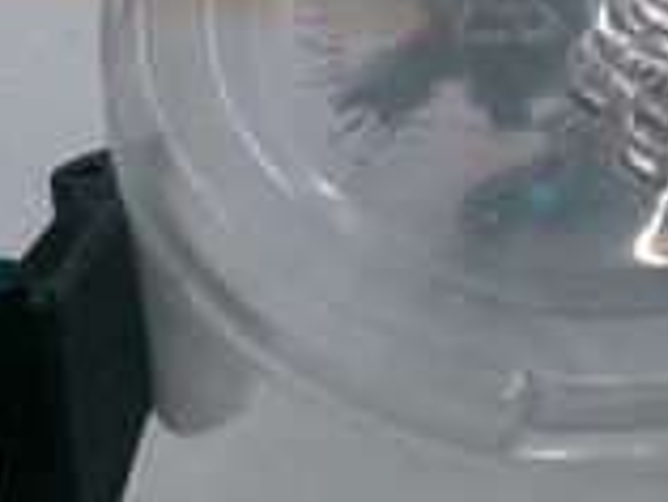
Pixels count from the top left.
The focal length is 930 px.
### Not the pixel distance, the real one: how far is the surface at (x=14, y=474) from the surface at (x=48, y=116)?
Around 403 mm.

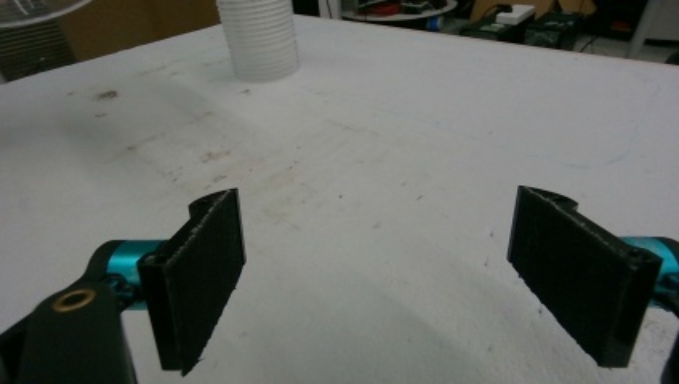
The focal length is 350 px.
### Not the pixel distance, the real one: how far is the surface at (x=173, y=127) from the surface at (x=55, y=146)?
Around 95 mm.

